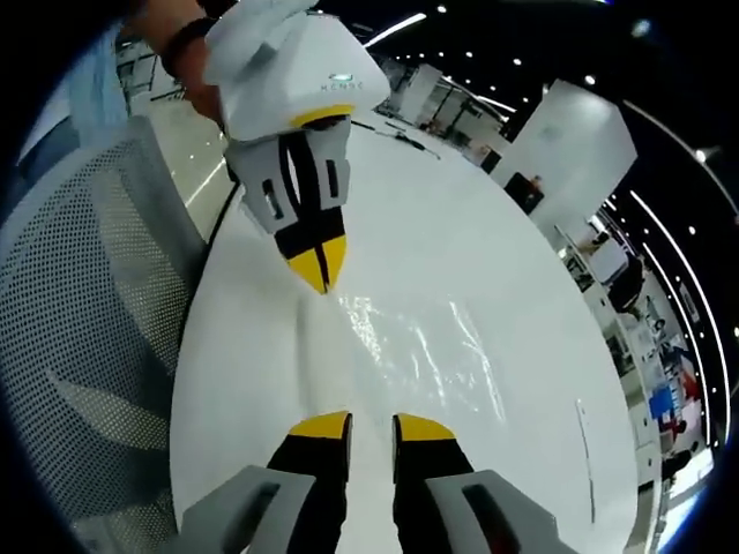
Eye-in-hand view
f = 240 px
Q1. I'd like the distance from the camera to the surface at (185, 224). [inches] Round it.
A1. around 7in

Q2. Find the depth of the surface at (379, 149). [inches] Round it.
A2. around 25in

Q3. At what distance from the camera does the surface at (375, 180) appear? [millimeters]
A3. around 469mm

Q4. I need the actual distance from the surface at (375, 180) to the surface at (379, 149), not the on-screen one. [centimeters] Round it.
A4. around 26cm

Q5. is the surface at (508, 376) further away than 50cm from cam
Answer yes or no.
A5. no

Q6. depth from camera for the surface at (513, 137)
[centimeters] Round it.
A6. around 199cm

